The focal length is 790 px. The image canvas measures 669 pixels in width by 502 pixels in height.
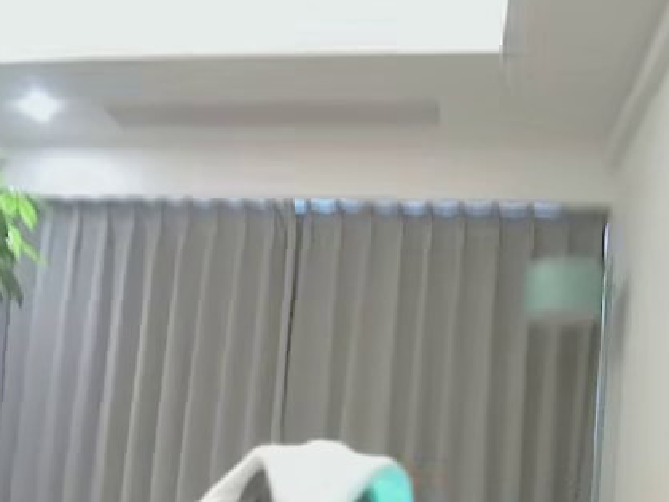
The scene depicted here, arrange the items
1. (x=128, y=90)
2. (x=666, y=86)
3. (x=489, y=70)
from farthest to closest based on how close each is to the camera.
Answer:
(x=128, y=90) → (x=489, y=70) → (x=666, y=86)

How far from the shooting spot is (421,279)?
3.68 m

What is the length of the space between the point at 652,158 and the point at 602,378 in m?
0.94

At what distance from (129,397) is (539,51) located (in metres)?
2.30

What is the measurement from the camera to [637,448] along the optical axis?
2.58 meters

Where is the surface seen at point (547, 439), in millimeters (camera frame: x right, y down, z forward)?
(934, 817, 3391)

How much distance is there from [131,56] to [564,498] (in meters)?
2.55

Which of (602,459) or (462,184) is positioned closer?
(602,459)

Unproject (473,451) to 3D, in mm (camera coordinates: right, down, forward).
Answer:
(622, 882, 3413)

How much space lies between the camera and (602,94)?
330.0cm

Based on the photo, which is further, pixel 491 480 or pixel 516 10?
pixel 491 480

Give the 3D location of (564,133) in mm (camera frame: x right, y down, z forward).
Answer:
(991, -488, 3631)

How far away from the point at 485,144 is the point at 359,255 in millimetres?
747

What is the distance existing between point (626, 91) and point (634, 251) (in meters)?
0.63

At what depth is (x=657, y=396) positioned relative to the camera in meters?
2.42

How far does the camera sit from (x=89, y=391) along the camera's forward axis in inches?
147.09

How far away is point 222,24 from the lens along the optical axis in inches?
121.11

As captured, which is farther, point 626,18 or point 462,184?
point 462,184

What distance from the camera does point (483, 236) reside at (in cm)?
369.9

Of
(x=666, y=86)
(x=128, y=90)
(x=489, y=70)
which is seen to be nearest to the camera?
(x=666, y=86)

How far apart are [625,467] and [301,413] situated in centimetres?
144.3

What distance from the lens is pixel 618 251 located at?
11.201ft

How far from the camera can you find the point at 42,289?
3.94 m
